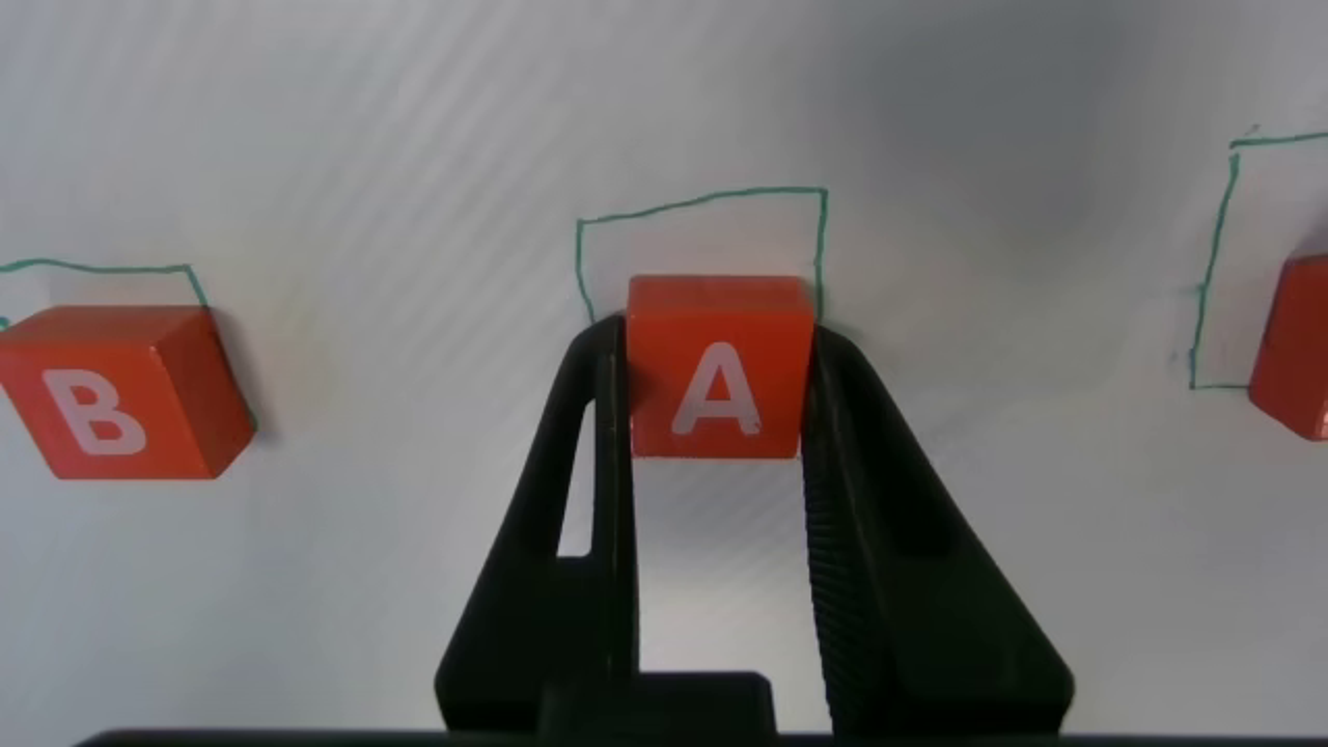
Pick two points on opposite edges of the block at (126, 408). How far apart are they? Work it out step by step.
Real size ≈ 3.1 cm
Opposite edges: (126, 308), (126, 478)
Apparent size = 478 − 308 = 170 px
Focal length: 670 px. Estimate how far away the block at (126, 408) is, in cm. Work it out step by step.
Depth = focal length × real size ÷ apparent size = 670 × 3.1 ÷ 170 = 12.2 cm
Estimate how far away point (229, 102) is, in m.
0.104
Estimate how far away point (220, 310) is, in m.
0.122
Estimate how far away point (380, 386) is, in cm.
12.9
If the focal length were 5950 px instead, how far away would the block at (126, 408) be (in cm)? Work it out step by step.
Depth = focal length × real size ÷ apparent size = 5950 × 3.1 ÷ 170 = 108.5 cm
